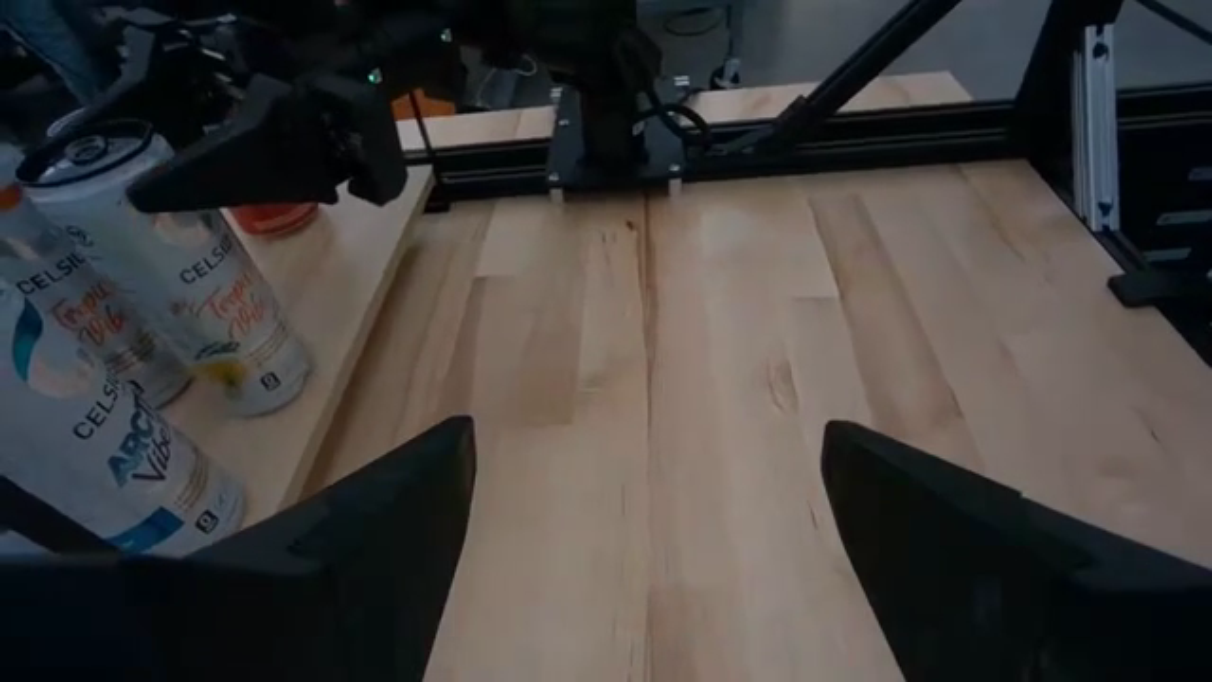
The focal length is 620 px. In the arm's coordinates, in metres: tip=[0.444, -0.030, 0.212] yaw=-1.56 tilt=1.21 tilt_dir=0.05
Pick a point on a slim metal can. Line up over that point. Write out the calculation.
Slim metal can: pixel (78, 300)
Where the gripper would land: below the image
Error right in the image ≈ -0.294 m
Error up in the image ≈ 0.184 m
Image right, in the arm's axes = (cos(yaw), sin(yaw)) = (cos(-1.56), sin(-1.56)) = (0.011, -1.000)
Image up, in the arm's axes = (-sin(yaw), cos(yaw)) = (1.000, 0.011)
Move = error right × image right + error up × image up = -0.294 × (0.011, -1.000) + 0.184 × (1.000, 0.011) = (0.181, 0.296) m
Target = tip + move = (0.444, -0.030) + (0.181, 0.296) = (0.625, 0.266) m
Length of the move = √(0.181² + 0.296²) = 0.347 m
Lined up before moving (within 0.02 m)? 0.347 ≥ 0.02, so no
